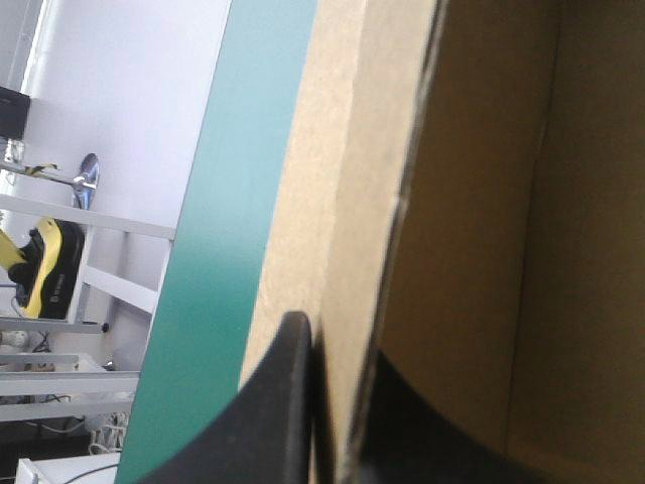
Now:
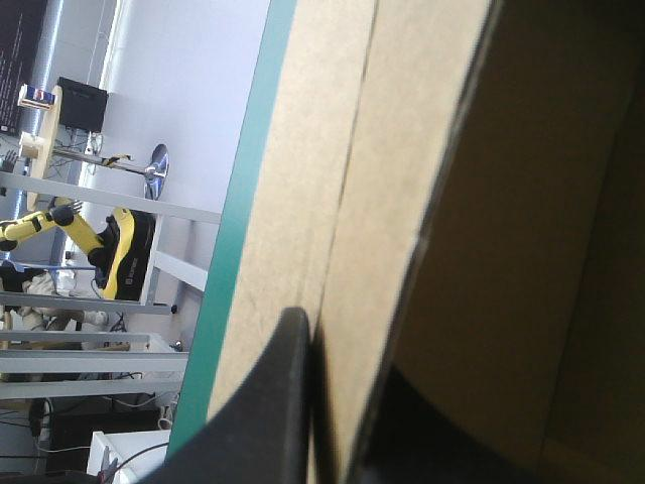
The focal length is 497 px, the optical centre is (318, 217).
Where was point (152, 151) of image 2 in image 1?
[81, 161]
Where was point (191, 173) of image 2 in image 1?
[126, 185]
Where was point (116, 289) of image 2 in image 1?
[40, 308]
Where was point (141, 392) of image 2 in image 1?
[70, 416]
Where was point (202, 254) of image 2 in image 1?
[136, 268]
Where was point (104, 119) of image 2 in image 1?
[26, 126]
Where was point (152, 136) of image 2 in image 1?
[81, 145]
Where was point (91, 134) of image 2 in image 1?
[11, 142]
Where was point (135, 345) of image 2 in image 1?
[61, 366]
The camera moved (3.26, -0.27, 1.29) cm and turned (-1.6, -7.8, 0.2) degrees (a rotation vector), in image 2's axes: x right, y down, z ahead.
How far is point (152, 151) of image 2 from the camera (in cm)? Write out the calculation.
Same point in image 1: (81, 161)
Lens distortion: small
Corrected for the turn = (81, 161) rotated by (1.6, 7.8, -0.2) degrees = (159, 151)
Parallax in x = 159 − 152 = 7 px, too small to triangulate
Depth ≈ 236.5 cm
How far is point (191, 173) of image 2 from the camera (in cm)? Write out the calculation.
Same point in image 1: (126, 185)
Lens distortion: small
Corrected for the turn = (126, 185) rotated by (1.6, 7.8, -0.2) degrees = (200, 173)
Parallax in x = 200 − 191 = 9 px, too small to triangulate
Depth ≈ 200.4 cm
